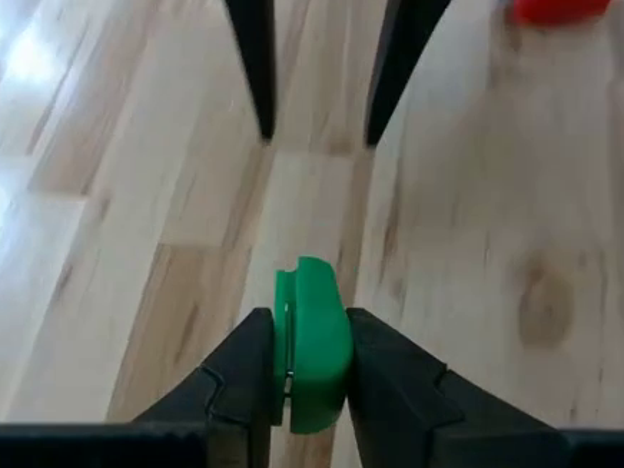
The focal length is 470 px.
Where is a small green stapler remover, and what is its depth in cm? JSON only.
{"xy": [311, 334], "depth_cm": 9.1}
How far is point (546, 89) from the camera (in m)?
0.195
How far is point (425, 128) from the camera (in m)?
0.200
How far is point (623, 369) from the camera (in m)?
0.149
